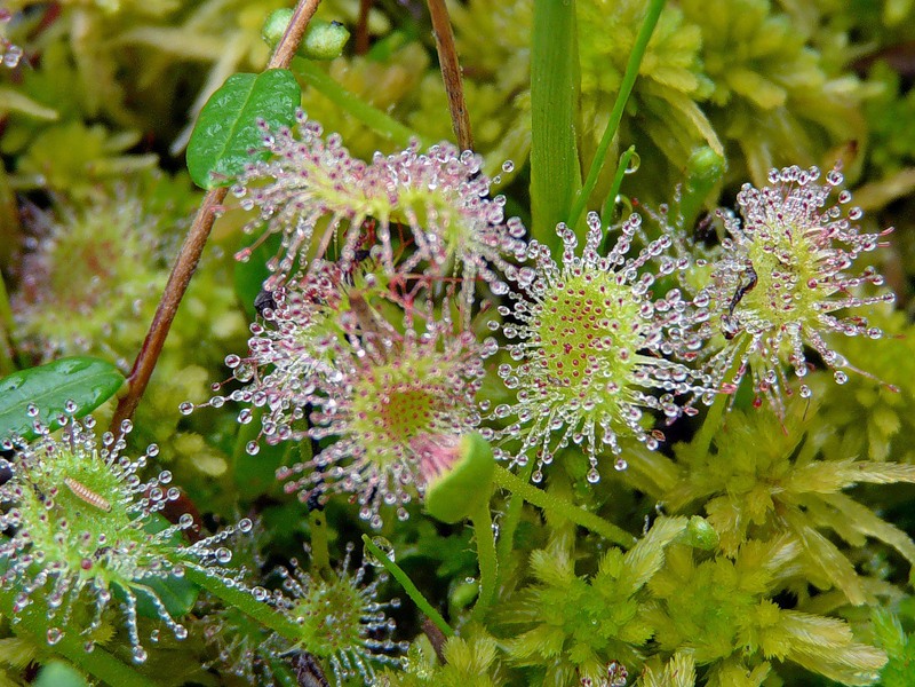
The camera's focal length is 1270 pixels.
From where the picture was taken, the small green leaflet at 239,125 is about 9.1 cm away.
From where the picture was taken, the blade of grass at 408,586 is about 9.1 cm away.
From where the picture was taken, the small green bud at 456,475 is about 7.7 cm away.
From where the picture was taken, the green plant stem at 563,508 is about 9.3 cm away.
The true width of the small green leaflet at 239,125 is 0.6 cm.
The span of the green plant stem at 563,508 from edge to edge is 0.1 cm.
